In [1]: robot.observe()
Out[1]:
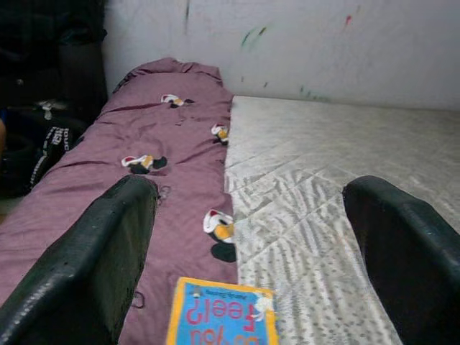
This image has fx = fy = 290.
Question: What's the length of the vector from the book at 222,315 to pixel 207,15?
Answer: A string stretched from the book at 222,315 to pixel 207,15 would measure 1259mm.

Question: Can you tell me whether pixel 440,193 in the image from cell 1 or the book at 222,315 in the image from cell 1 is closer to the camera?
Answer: Of the book at 222,315 in the image from cell 1 and pixel 440,193 in the image from cell 1, the one nearer the lens is the book at 222,315 in the image from cell 1.

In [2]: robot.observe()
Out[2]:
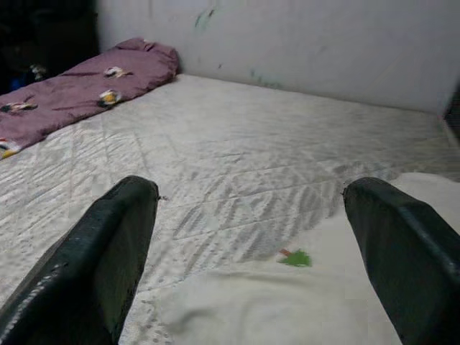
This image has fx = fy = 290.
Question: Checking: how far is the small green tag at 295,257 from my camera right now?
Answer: Measured from the camera, the small green tag at 295,257 is 403mm away.

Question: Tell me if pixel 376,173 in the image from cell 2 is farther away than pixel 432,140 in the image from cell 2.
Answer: no

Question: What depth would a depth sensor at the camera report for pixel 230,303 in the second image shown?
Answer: Along the camera's viewing axis, pixel 230,303 in the second image shown is 358mm out.

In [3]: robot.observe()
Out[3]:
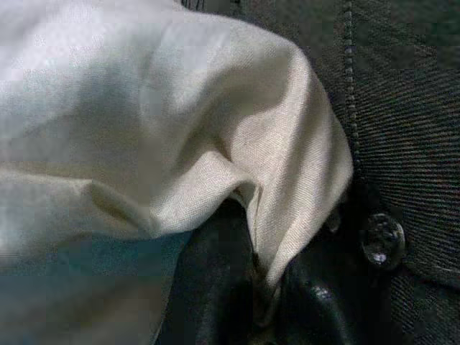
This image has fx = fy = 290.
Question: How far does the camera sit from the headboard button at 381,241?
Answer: Looking through the camera, the headboard button at 381,241 is about 73mm away.

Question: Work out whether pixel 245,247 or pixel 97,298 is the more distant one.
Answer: Comparing pixel 245,247 with pixel 97,298, the object at greater depth is pixel 97,298.

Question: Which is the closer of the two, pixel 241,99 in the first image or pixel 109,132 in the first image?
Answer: When pixel 241,99 in the first image and pixel 109,132 in the first image are compared by distance to the camera, the closer is pixel 109,132 in the first image.

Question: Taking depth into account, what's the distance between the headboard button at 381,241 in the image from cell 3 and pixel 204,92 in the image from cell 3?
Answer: A string stretched from the headboard button at 381,241 in the image from cell 3 to pixel 204,92 in the image from cell 3 would measure 57mm.

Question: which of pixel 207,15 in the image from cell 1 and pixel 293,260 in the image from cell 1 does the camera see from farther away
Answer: Between pixel 207,15 in the image from cell 1 and pixel 293,260 in the image from cell 1, the greater distance from the camera belongs to pixel 207,15 in the image from cell 1.

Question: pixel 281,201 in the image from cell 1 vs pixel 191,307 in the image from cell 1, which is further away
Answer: Depth comparison of pixel 281,201 in the image from cell 1 and pixel 191,307 in the image from cell 1: the farther is pixel 281,201 in the image from cell 1.

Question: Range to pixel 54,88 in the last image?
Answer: Looking through the camera, pixel 54,88 in the last image is about 62mm away.

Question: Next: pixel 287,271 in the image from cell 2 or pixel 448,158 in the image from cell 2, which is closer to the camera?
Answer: Comparing pixel 287,271 in the image from cell 2 with pixel 448,158 in the image from cell 2, the nearer to the camera is pixel 287,271 in the image from cell 2.

